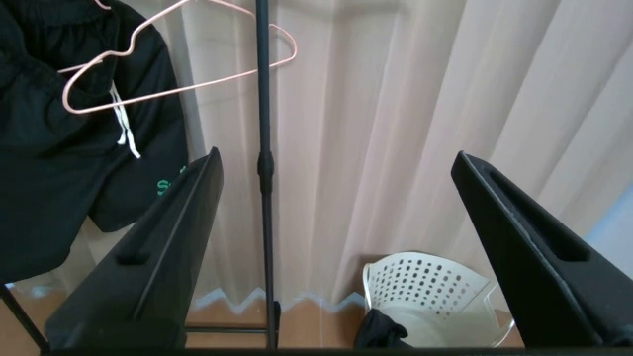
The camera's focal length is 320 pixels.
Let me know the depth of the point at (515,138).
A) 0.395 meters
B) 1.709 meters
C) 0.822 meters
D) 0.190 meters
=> C
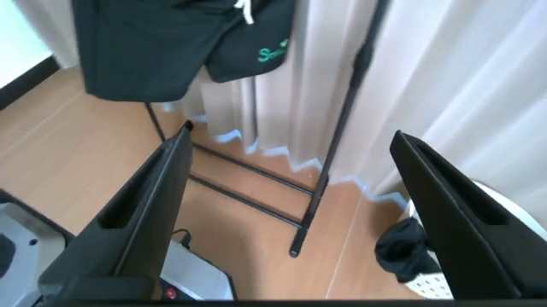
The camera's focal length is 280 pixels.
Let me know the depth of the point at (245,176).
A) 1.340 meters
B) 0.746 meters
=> A
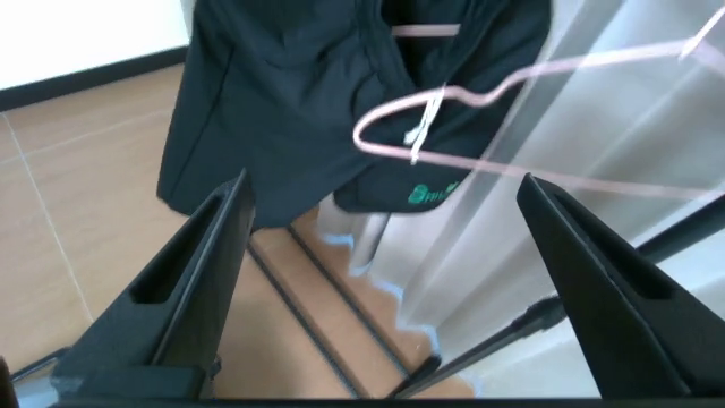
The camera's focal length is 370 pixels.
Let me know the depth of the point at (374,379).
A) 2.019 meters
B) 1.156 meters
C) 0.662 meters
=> B
